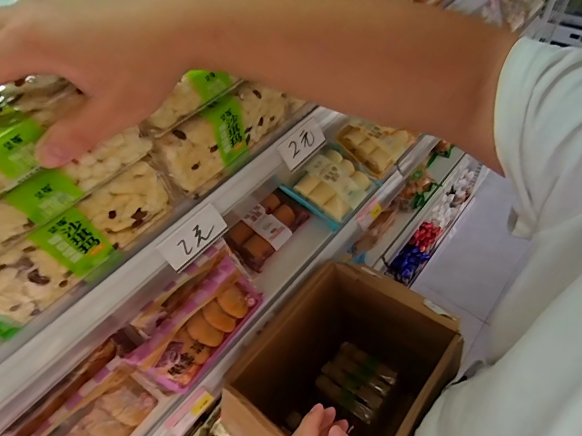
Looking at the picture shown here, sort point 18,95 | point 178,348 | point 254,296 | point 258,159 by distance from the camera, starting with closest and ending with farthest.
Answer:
point 18,95 → point 258,159 → point 178,348 → point 254,296

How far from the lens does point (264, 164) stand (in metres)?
0.426

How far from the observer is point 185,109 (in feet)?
1.033

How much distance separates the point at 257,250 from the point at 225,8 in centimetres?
45.9

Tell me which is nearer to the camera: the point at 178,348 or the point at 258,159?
the point at 258,159

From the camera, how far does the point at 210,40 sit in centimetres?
24.3

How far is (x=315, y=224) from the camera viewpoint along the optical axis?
2.258 feet

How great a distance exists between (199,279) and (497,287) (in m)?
1.750

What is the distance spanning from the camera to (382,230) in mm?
1109

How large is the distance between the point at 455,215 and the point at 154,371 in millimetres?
1414

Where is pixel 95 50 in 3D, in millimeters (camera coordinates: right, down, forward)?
(-117, -101, 225)

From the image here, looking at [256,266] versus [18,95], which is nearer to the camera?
[18,95]

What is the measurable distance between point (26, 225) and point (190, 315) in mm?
308

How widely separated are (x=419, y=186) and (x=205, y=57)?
1.027 m

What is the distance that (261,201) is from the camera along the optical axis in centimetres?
68.2

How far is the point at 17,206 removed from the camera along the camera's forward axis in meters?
0.246

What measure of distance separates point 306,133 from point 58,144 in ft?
0.880

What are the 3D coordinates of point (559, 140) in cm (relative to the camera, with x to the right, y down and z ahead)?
(18.9, -5.4, 23.4)

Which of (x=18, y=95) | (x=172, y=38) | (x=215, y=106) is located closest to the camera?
(x=172, y=38)

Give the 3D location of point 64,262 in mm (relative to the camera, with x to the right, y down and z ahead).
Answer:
(-176, 35, 296)

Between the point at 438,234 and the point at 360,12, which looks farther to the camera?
the point at 438,234

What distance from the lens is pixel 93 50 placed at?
225 mm

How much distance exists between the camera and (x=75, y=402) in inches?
18.84
